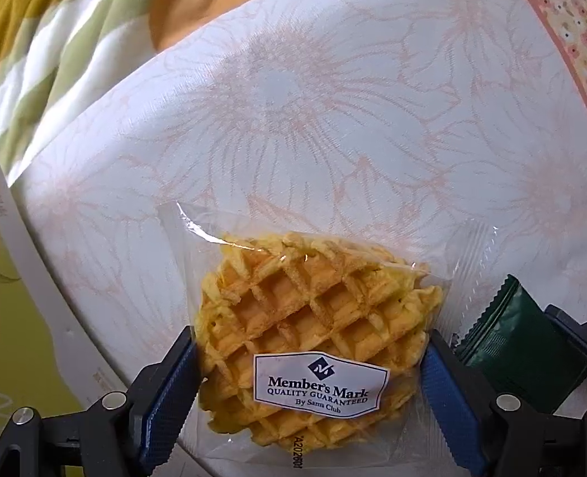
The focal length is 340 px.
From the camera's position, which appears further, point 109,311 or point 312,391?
point 109,311

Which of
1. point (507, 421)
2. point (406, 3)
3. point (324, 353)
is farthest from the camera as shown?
point (406, 3)

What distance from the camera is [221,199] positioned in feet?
0.460

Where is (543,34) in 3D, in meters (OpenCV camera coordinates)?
(0.136, -0.116, 0.128)

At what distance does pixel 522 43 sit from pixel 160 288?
0.714 ft

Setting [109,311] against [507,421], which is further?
[109,311]

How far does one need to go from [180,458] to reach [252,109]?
6.73 inches

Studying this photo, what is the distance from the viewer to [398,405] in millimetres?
108

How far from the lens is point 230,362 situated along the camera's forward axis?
10.2 cm

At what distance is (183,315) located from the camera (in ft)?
0.464

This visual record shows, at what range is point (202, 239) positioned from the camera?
0.444ft

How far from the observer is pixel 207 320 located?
10.4 centimetres

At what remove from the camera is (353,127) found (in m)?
0.137

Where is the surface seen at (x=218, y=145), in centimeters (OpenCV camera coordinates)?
(-3.2, -3.9, 13.9)

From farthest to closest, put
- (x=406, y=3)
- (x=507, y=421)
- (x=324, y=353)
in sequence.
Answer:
(x=406, y=3)
(x=324, y=353)
(x=507, y=421)

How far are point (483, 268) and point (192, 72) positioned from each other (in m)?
0.158

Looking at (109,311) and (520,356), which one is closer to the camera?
(520,356)

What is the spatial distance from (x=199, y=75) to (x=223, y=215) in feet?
0.210

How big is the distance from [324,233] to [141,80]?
0.115 metres

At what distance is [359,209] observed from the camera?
13.5cm

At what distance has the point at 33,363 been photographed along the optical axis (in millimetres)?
104

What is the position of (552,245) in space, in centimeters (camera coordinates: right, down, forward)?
(13.3, 0.3, 14.1)

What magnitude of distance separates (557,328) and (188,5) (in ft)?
1.398
